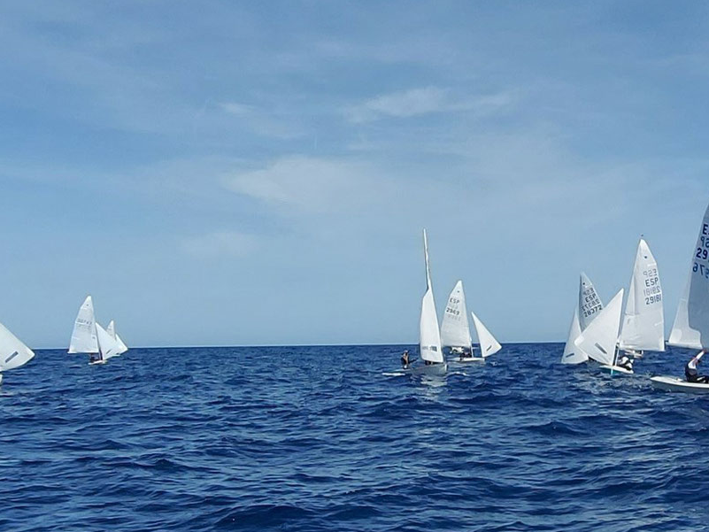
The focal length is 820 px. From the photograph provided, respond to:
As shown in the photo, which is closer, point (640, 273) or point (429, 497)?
point (429, 497)

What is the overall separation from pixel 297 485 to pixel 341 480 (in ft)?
4.27

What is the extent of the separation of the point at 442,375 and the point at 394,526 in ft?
148

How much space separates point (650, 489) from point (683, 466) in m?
3.03

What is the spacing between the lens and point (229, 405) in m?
47.8

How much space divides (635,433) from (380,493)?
1212cm

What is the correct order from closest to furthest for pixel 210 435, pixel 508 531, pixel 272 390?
pixel 508 531, pixel 210 435, pixel 272 390

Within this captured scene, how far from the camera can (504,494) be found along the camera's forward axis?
1963 cm

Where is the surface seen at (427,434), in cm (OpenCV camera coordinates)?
(297, 659, 3137)

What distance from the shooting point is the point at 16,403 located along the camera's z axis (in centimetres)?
4843

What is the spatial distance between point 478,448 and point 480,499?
27.1 feet

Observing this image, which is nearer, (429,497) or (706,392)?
(429,497)

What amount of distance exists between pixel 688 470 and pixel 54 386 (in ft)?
172

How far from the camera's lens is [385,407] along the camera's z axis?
140 feet

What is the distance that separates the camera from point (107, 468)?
2566 centimetres

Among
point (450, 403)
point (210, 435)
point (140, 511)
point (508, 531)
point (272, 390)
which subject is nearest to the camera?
point (508, 531)

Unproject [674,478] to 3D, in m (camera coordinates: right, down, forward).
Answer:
(8.24, 5.51, 19.94)

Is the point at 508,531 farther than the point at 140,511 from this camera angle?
No

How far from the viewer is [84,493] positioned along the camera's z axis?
2181 cm

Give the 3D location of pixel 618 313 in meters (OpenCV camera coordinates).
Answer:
(20.39, 3.86, 60.30)

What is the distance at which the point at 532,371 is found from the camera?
68568mm

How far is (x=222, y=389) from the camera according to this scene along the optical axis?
6208cm

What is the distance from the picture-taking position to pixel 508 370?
70.1 meters
